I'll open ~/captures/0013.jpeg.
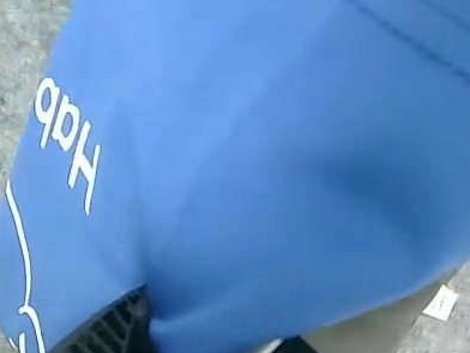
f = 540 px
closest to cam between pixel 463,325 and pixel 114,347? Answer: pixel 114,347
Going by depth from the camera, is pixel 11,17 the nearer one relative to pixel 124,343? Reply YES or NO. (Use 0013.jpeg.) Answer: NO
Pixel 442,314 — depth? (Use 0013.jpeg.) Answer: 9.8 inches
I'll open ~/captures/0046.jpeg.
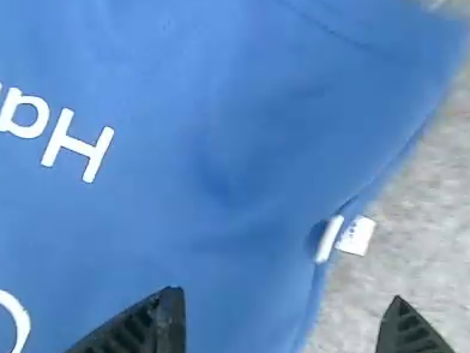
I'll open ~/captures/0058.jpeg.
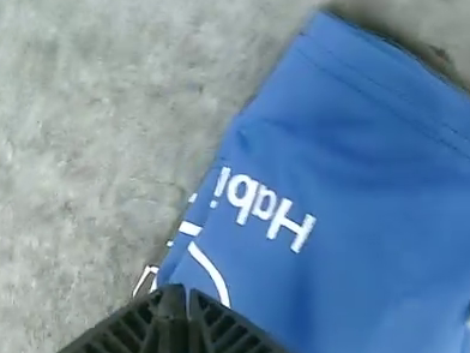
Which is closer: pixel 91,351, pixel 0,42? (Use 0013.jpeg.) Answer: pixel 91,351
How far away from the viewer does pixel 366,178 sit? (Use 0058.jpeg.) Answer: 9.2 inches
